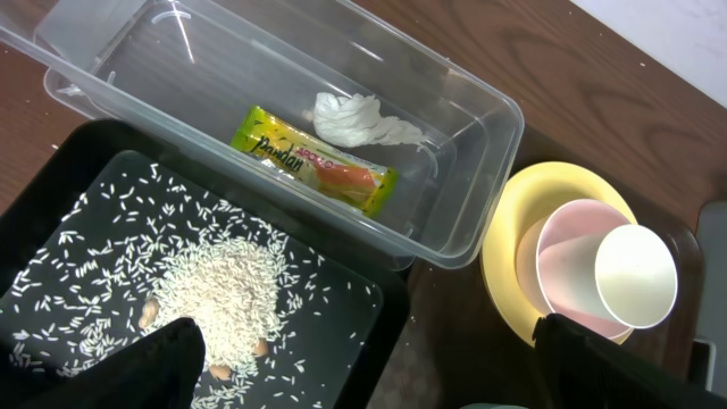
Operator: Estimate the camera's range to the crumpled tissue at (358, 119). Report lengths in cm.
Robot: About 30.4 centimetres
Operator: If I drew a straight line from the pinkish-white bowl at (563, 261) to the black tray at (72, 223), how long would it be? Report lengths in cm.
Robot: About 38.4 centimetres
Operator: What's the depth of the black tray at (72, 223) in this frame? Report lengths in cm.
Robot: About 27.2 centimetres
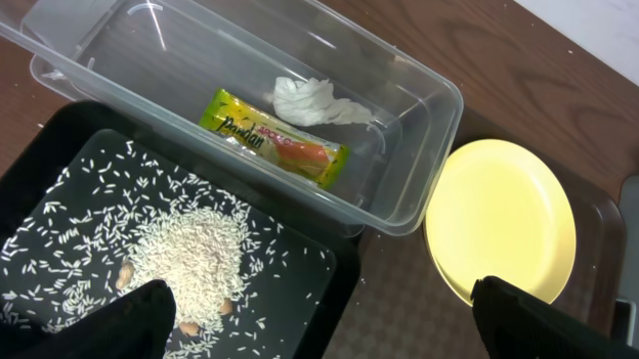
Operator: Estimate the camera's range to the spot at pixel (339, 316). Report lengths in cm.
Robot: About 29.2 centimetres
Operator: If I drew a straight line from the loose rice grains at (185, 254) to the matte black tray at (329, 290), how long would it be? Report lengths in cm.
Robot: About 13.2 centimetres
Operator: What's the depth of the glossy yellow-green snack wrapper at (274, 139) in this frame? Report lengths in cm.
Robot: About 30.9 centimetres
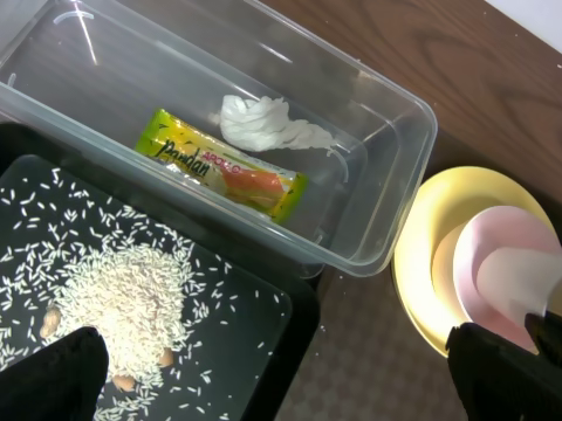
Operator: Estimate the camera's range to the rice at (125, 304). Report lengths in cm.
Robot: About 28.3 centimetres
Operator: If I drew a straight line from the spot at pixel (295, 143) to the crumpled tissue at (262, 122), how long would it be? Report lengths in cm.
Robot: About 3.6 centimetres
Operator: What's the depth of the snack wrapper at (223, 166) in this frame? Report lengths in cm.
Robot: About 30.8 centimetres
